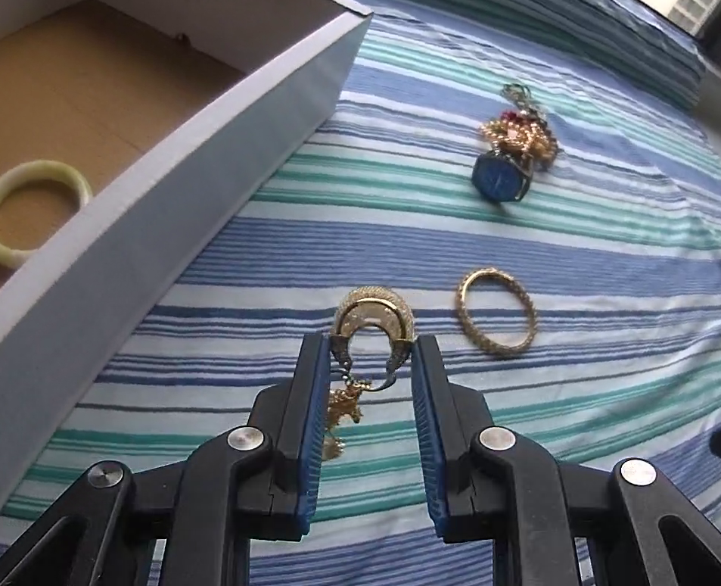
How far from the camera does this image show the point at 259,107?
218 millimetres

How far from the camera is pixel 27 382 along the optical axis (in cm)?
14.6

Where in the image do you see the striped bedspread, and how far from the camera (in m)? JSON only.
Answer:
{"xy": [596, 259], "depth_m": 0.396}

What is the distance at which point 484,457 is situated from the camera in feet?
0.251

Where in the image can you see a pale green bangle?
[35,213]

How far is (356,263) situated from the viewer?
0.305 meters

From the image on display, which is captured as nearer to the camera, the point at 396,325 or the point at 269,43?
the point at 396,325

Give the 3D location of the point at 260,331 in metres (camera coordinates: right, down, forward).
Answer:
(-0.056, 0.022, 0.261)

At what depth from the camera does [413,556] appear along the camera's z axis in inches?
8.70

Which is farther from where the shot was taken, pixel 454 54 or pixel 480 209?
pixel 454 54

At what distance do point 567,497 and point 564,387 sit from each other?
0.883 feet

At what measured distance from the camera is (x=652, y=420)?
0.321 metres

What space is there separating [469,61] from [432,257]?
1.076ft

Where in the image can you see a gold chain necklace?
(375, 319)

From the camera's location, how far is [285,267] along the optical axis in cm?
28.6

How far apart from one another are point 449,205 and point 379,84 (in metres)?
0.152

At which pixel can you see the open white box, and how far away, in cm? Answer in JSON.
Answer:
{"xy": [190, 176], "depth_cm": 19.5}

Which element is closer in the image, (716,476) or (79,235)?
(79,235)

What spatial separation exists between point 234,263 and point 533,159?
319 mm

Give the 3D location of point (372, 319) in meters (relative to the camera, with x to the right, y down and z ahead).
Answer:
(0.004, 0.008, 0.137)

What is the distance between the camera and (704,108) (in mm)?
816
